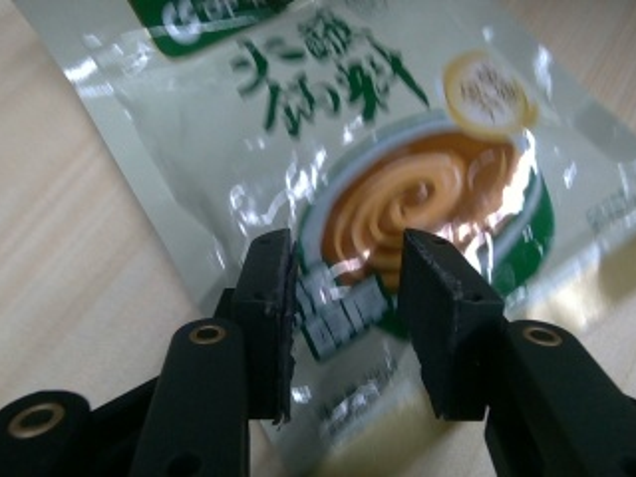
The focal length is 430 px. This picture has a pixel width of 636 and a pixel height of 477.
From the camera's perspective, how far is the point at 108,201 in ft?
0.43

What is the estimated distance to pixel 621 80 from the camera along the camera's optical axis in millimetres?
145

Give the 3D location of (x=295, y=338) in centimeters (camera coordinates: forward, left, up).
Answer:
(10.9, 0.6, -2.5)

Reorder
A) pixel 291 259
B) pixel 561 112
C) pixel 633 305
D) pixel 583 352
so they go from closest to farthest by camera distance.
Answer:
pixel 583 352 < pixel 291 259 < pixel 633 305 < pixel 561 112

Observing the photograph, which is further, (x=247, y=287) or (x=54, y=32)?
(x=54, y=32)

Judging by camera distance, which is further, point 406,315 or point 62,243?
point 62,243

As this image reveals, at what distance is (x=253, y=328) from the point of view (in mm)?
72

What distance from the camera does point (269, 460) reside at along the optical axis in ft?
0.35

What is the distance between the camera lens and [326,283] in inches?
4.34

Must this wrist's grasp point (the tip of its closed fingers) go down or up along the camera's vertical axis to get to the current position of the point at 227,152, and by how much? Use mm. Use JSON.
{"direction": "up", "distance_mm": 34}

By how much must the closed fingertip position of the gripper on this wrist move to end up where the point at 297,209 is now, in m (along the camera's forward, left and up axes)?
(0.009, 0.014, 0.016)

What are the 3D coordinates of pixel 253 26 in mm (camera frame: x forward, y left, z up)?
(146, 22, 72)

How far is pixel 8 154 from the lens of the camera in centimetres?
13.7

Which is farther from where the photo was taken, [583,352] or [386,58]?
[386,58]

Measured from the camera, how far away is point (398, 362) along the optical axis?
11.1 cm

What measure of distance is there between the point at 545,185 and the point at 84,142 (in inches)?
5.72

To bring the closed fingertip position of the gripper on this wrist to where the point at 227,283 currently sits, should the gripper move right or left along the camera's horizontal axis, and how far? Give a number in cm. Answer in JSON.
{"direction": "left", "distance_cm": 3.3}

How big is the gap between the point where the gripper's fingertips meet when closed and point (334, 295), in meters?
0.008

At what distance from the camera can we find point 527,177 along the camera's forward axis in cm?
13.0

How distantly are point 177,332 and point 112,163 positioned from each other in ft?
0.29

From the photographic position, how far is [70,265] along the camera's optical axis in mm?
124

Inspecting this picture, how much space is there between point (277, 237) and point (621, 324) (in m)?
0.10

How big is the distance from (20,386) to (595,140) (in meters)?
0.18

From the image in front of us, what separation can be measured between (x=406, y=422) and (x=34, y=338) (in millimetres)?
103

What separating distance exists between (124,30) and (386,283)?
12.3cm

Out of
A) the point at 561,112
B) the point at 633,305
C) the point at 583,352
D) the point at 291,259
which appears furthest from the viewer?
the point at 561,112

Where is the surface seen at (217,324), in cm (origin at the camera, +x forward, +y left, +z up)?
(7.2, 1.7, -1.4)
